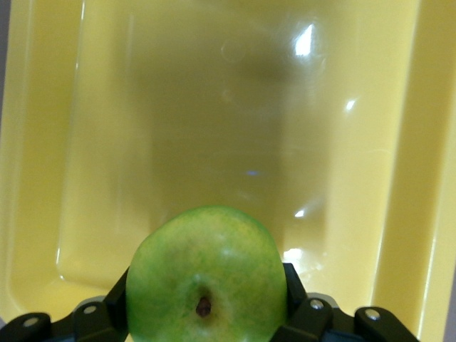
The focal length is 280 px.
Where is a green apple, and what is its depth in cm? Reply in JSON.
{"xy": [206, 281], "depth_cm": 10.9}
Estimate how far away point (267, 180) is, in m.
0.17
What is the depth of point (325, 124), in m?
0.17
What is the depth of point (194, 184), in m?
0.18
